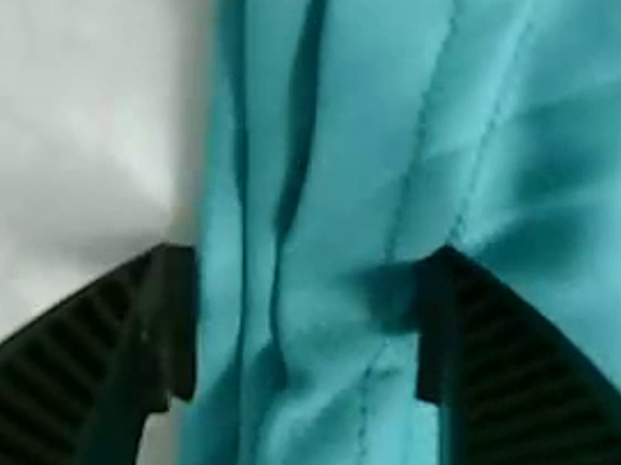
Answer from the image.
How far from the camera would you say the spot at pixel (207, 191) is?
The depth is 13.1 cm.

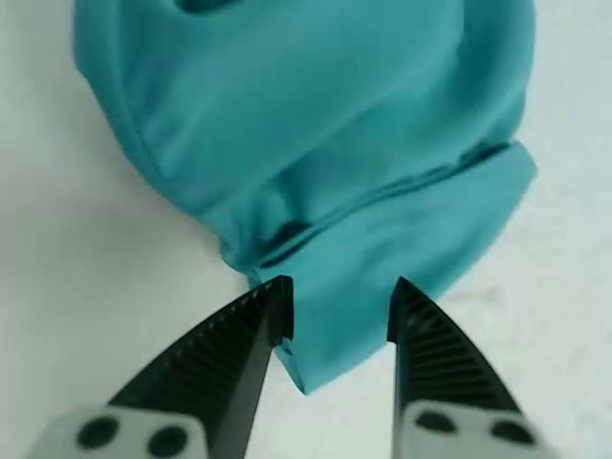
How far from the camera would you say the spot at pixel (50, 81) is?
The depth is 17.8 cm.

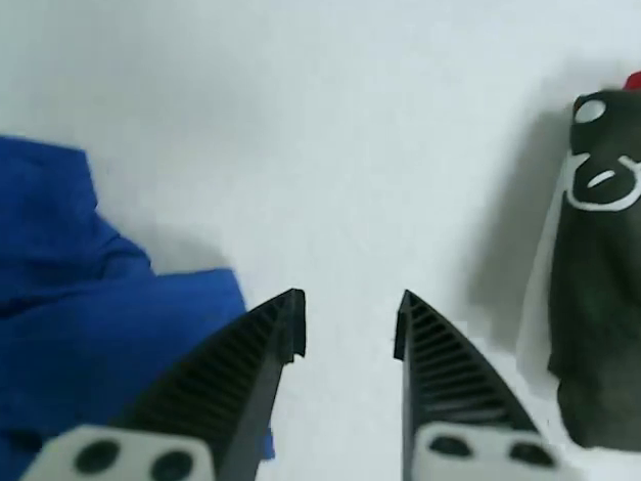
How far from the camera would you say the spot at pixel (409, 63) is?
The depth is 21.7 cm.

